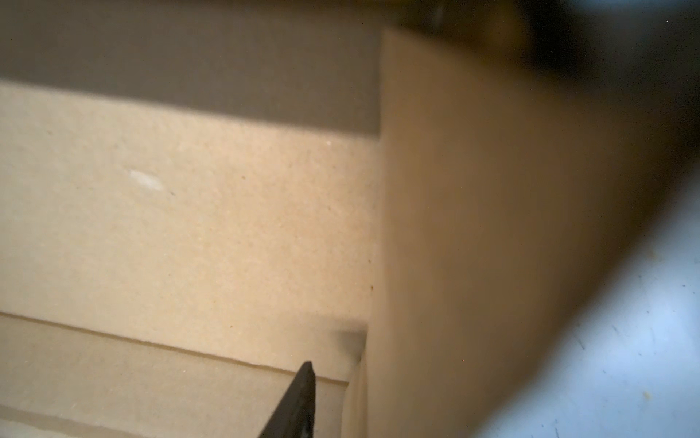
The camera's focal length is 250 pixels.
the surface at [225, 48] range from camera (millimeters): 65
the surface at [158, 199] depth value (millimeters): 90
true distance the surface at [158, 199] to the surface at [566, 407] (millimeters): 229
